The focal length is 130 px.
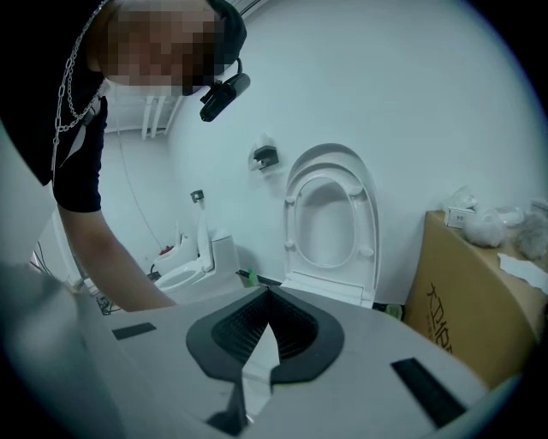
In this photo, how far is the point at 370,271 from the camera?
0.341 m

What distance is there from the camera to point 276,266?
3.298 ft

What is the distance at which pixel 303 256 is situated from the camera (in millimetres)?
490

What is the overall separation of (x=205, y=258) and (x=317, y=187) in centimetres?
92.8

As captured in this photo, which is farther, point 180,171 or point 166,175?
point 166,175

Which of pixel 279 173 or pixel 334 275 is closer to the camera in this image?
pixel 334 275

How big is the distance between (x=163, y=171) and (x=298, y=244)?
266.1 centimetres

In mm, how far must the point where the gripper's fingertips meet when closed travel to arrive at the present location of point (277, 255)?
879

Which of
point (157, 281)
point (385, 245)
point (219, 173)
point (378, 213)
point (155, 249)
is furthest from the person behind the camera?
point (155, 249)

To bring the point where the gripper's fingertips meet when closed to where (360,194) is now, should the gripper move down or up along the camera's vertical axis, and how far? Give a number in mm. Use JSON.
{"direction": "up", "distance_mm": 134}

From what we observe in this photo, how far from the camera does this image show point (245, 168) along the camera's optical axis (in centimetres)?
90.4

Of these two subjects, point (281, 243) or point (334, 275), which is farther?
point (281, 243)

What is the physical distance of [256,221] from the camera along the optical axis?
3.263ft

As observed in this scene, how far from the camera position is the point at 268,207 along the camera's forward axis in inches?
34.86

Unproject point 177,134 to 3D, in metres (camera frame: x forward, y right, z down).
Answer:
(1.493, -1.464, -1.345)

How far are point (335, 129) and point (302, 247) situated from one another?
0.566 meters

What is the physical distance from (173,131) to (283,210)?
97.57 inches

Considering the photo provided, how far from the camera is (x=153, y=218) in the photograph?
1702 mm

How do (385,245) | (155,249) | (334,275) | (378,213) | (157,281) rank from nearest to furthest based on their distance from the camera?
(378,213) < (334,275) < (385,245) < (157,281) < (155,249)

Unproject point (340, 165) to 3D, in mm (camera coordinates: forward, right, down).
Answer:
(357, 207, -176)

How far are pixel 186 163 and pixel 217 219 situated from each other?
98.8cm

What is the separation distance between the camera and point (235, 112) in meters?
0.789

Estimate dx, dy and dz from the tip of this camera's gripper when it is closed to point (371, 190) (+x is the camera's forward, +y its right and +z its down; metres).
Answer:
(0.225, 0.301, -0.147)

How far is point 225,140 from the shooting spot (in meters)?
0.937

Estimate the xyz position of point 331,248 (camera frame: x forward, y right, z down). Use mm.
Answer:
(471, 225, 101)

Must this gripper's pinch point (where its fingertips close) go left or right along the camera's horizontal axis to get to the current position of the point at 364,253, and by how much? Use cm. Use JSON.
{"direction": "right", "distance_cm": 28.2}

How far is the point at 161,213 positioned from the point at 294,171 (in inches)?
93.27
